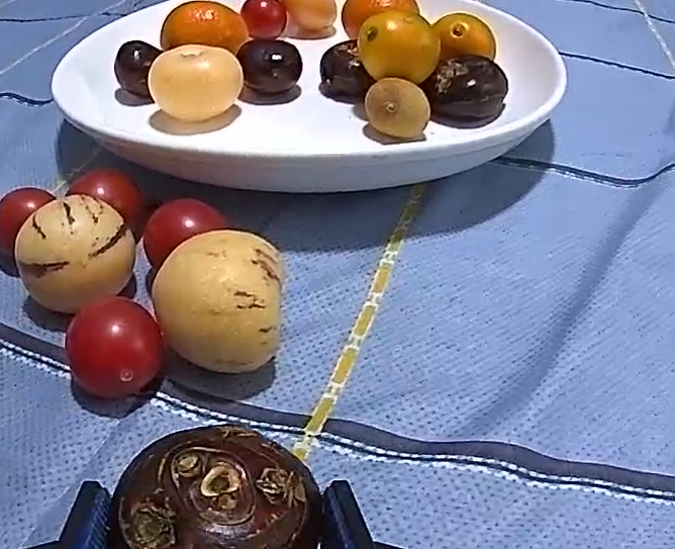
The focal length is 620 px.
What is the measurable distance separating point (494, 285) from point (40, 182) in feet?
0.685

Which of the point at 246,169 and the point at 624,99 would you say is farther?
the point at 624,99

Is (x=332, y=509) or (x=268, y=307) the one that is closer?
(x=332, y=509)

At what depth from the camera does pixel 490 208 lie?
0.250m

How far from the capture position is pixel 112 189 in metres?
0.220

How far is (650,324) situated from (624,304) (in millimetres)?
11

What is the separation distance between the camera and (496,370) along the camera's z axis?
0.185 m

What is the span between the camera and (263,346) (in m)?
0.167

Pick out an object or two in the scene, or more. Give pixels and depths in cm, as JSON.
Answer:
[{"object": "plate", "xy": [508, 127], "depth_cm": 22.5}]

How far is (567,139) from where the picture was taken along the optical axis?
0.300 m

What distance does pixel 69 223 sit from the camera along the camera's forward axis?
0.185m

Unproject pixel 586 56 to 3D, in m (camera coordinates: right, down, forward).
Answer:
(0.179, -0.154, 0.395)

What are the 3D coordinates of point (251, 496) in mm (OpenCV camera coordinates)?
(-15, 41, 108)

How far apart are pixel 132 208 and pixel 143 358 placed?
7.8 cm

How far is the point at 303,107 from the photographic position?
0.981ft

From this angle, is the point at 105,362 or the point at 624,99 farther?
the point at 624,99

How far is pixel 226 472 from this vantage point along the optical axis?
0.364ft

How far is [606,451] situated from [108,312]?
0.148 meters
